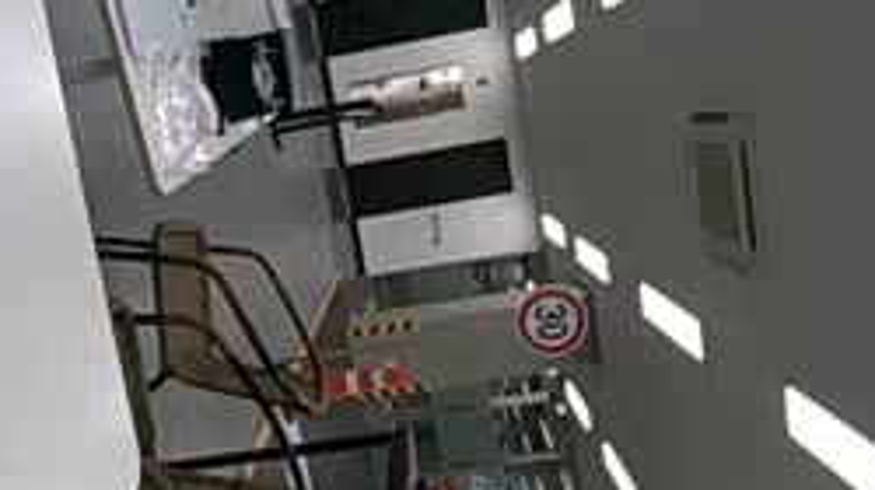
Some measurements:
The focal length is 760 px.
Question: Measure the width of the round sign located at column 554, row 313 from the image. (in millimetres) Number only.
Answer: 435

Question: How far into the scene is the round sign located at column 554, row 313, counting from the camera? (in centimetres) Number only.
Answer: 484.4

